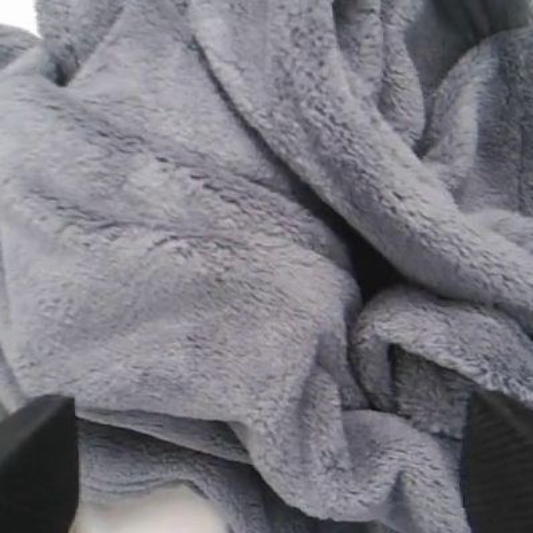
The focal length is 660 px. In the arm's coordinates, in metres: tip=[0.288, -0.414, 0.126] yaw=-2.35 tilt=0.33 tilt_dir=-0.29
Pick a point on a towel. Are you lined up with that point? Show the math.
Towel: at (265, 228)
Spot straight below the gripper: (307, 391)
Gap right in the picture ≈ -0.012 m
Gap up in the picture ≈ 0.045 m
Picture right, in the arm's axes = (cos(yaw), sin(yaw)) = (cos(-2.35), sin(-2.35)) = (-0.703, -0.711)
Picture up, in the arm's axes = (-sin(yaw), cos(yaw)) = (0.711, -0.703)
Move = gap right × picture right + gap up × picture up = -0.012 × (-0.703, -0.711) + 0.045 × (0.711, -0.703) = (0.040, -0.023) m
New position = tip + move = (0.288, -0.414) + (0.040, -0.023) = (0.328, -0.437) m
Length of the move = √(0.040² + (-0.023)²) = 0.046 m
Lined up (within 0.02 m)? 0.046 ≥ 0.02, so no
